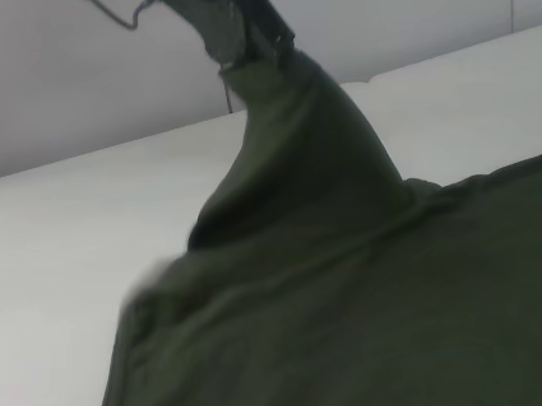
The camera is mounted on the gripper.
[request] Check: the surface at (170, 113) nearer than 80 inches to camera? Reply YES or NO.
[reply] YES
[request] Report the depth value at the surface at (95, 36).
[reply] 33.0 inches
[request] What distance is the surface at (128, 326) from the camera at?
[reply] 18.9 inches
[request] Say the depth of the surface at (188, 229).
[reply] 24.2 inches
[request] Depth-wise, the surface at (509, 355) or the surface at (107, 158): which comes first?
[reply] The surface at (509, 355)
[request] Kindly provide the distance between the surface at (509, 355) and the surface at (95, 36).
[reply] 23.6 inches
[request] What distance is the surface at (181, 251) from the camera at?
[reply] 23.0 inches
